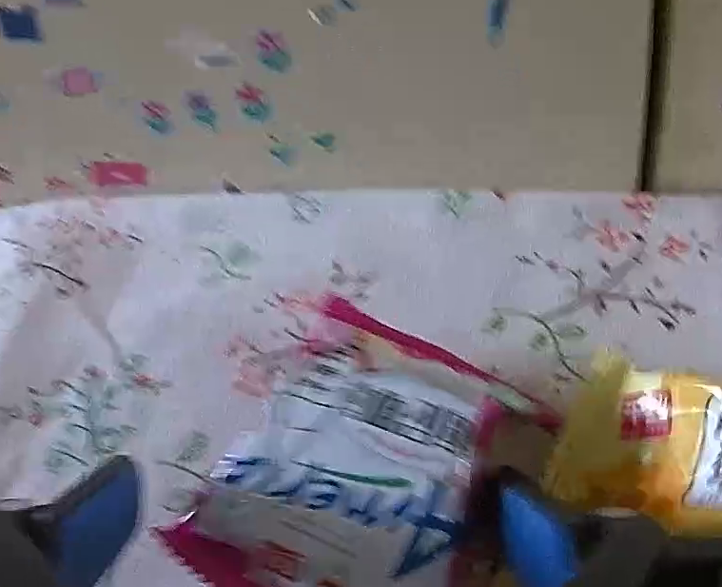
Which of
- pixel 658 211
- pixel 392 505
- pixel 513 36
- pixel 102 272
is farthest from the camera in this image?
pixel 102 272

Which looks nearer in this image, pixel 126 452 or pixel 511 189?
pixel 126 452

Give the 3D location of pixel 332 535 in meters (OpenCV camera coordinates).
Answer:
(-0.005, 0.043, 0.121)

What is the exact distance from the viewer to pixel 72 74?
0.732ft

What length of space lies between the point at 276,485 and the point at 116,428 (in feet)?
0.28

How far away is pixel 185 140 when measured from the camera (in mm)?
239

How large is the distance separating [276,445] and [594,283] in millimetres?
114

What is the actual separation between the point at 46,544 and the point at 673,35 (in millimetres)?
192

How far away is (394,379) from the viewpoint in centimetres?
13.9

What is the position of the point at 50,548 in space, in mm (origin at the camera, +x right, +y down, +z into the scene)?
(-44, 37, 90)

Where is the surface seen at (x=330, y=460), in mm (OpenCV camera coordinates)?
(-5, 31, 128)

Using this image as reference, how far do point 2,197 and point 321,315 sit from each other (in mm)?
169

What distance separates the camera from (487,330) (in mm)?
197

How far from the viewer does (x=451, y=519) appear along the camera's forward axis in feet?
0.39

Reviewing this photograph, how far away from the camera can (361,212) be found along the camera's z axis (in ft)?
0.78

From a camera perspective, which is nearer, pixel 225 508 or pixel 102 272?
pixel 225 508

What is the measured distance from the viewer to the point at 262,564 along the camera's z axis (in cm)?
12.2

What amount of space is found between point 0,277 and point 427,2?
186mm

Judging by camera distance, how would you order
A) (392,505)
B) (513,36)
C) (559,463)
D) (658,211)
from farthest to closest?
1. (658,211)
2. (513,36)
3. (559,463)
4. (392,505)

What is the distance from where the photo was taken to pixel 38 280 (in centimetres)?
24.2

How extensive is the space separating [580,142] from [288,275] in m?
0.10

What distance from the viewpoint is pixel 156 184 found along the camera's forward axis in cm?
25.8

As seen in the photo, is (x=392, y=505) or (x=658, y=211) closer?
(x=392, y=505)
